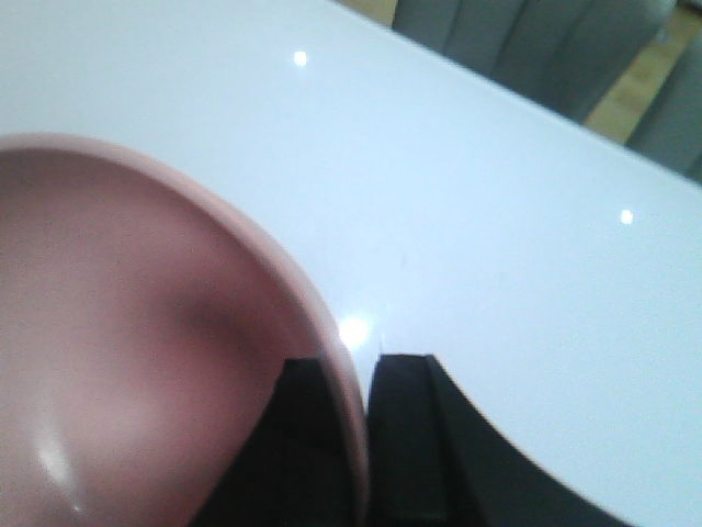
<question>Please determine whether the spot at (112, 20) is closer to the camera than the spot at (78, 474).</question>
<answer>no</answer>
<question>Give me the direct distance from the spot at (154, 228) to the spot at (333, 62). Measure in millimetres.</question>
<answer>roughly 553 millimeters</answer>
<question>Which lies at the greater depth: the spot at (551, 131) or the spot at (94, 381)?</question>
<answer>the spot at (551, 131)</answer>
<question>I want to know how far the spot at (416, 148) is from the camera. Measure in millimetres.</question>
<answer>roughly 570 millimeters</answer>
